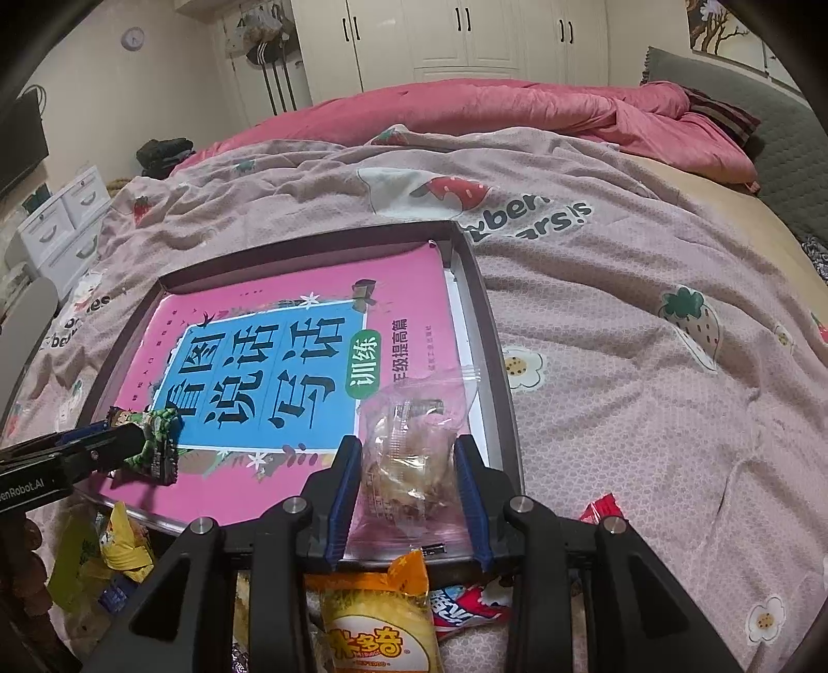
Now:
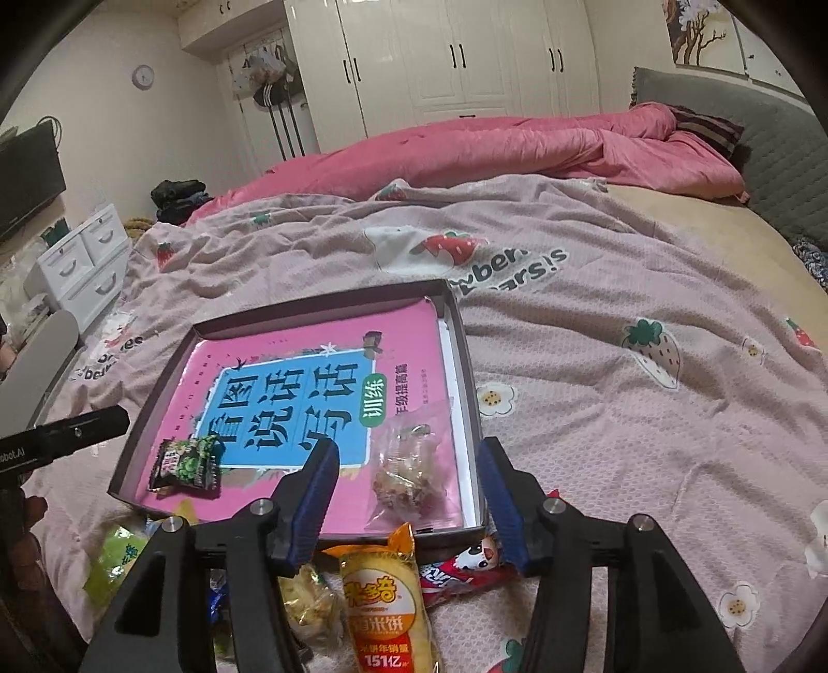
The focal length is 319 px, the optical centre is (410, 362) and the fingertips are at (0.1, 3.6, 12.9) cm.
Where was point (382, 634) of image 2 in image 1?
out of view
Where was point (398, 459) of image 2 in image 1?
[403, 458]
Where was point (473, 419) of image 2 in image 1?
[499, 393]
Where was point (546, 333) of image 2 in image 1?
[577, 292]
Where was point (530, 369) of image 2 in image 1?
[560, 333]
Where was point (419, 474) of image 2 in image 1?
[434, 481]
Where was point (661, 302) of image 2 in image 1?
[698, 272]
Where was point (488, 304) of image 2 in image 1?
[506, 253]
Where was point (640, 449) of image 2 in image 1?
[689, 440]
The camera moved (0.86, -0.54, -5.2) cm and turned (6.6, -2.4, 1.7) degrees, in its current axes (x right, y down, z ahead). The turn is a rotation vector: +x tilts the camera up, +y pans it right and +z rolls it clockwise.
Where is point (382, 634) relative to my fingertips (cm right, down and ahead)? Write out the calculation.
Match in image 1: out of view, so can't triangulate
Depth ≈ 9.9 cm
Right of the camera ≈ -1.2 cm
Down from the camera ≈ 11.6 cm
Offset = (right, down, depth) − fingertips = (-1.2, 11.6, 9.9) − (0.1, 3.6, 12.9) = (-1.3, 8.0, -3.0) cm
Between the fingers? no
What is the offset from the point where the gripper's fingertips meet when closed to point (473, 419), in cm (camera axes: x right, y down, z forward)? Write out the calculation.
Match in image 1: (499, 393)
Lens distortion: small
Corrected for the turn = (499, 393) rotated by (-6.6, 2.4, -1.7) degrees = (517, 428)
Parallax in x = 517 − 473 = 44 px
Pixels from centre = 517 − 410 = 107 px
Depth = (focal length × move right − pixels from centre × move ahead) ÷ parallax = (319 × 0.86 − 107 × (-5.2)) ÷ 44 = (274.34 − (-556.4)) ÷ 44 = 830.74 ÷ 44 = 18.9 cm
Right of the camera = (x − centre x) × depth ÷ focal length = (473 − 410) × 18.9 ÷ 319 = 3.7 cm
Down from the camera = (y − centre y) × depth ÷ focal length = (419 − 362) × 18.9 ÷ 319 = 3.4 cm
Offset = (right, down, depth) − fingertips = (3.7, 3.4, 18.9) − (0.1, 3.6, 12.9) = (3.6, -0.2, 6.0) cm
Between the fingers? no
